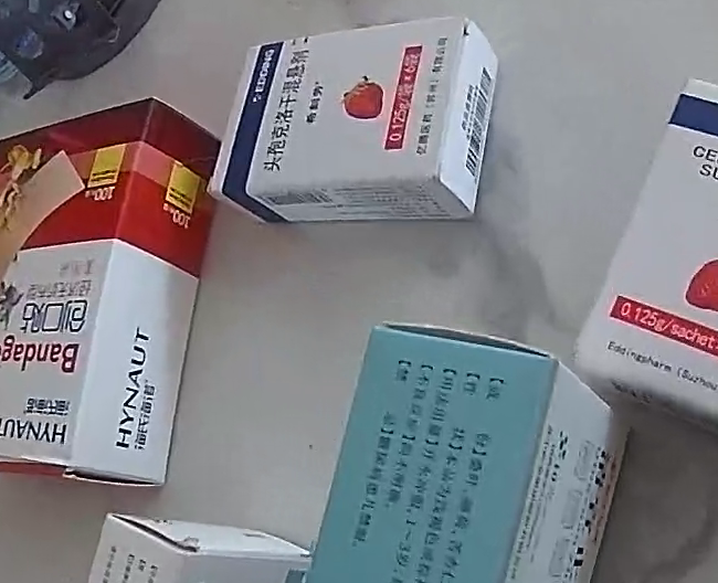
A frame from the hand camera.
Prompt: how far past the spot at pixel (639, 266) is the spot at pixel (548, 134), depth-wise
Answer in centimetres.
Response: 5.9 centimetres.

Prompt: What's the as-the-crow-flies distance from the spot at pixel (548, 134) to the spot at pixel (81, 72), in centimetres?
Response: 23.8 centimetres.

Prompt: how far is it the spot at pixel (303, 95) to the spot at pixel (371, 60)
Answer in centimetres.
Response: 2.5 centimetres.

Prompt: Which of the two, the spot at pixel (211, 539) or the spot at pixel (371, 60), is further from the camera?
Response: The spot at pixel (371, 60).

